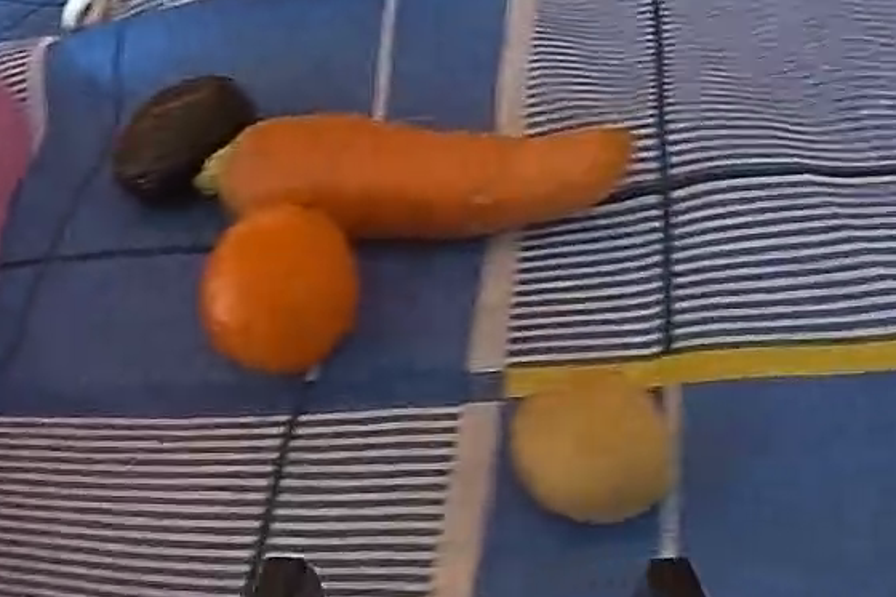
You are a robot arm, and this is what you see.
Suppose the frame gets spun around a half turn. Would the carrot then be to the left or right of the dark round fruit at [197, 117]?
left

Suppose the robot spins its wrist half a turn around the camera's viewing axis. Would the dark round fruit at [197, 117] then appear right or left of the carrot?
right

